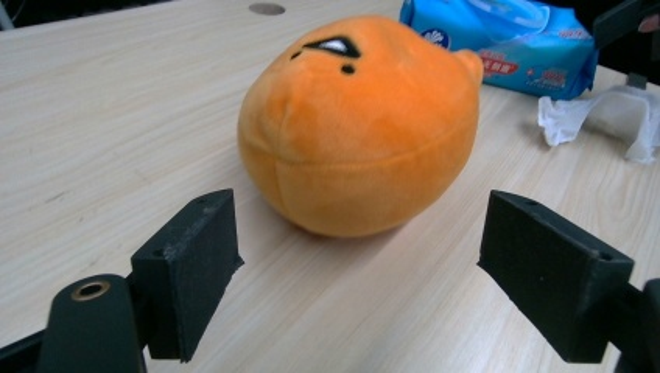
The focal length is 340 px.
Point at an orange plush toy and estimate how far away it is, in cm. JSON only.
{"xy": [360, 108], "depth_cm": 13.5}
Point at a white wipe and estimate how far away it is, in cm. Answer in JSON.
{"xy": [621, 109], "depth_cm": 29.3}
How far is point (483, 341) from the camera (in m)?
0.171
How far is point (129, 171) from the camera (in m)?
0.224
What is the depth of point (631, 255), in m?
0.222
